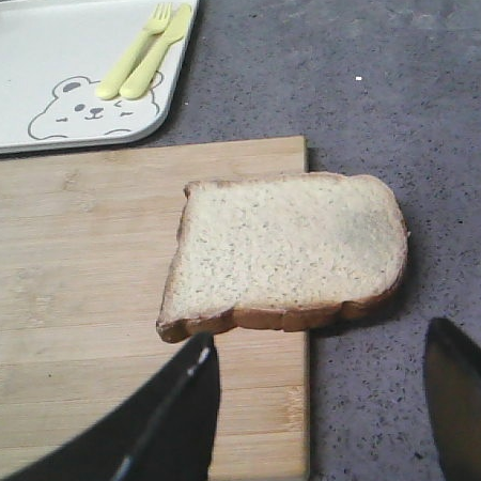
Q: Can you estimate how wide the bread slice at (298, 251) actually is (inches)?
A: approx. 5.3 in
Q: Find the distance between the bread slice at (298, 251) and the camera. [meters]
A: approx. 0.301 m
